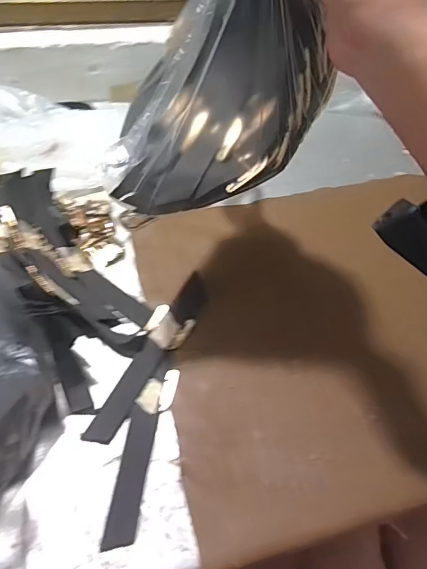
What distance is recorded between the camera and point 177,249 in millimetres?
600

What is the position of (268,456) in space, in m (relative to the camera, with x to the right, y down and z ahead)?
(0.057, 0.177, 0.433)

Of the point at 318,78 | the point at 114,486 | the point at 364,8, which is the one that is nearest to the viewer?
the point at 364,8

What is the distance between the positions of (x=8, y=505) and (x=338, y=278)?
0.458 metres

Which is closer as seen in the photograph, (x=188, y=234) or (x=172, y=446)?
(x=172, y=446)

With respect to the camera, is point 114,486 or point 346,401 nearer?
point 114,486

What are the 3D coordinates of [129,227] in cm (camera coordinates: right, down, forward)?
(-12.4, -8.6, 61.5)

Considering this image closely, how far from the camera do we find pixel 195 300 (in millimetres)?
523

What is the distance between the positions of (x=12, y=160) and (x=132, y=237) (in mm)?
242

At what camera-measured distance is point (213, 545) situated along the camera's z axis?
0.384 metres

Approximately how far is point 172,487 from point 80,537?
91 mm

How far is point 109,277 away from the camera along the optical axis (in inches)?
22.03

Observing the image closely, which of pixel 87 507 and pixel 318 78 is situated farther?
pixel 87 507

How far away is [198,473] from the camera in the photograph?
0.418 metres

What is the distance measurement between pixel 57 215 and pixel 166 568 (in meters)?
0.426

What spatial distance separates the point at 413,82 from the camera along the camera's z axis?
0.223m

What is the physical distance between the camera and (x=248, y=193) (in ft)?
2.207

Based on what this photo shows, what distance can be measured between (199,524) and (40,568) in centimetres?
14.1

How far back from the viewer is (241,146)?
1.243 feet

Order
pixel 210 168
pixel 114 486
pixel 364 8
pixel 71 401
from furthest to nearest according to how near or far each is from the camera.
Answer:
1. pixel 71 401
2. pixel 114 486
3. pixel 210 168
4. pixel 364 8

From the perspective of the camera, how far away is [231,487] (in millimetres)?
412

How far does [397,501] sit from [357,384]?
12.5cm

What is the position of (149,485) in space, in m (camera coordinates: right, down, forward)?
(-0.062, 0.196, 0.413)
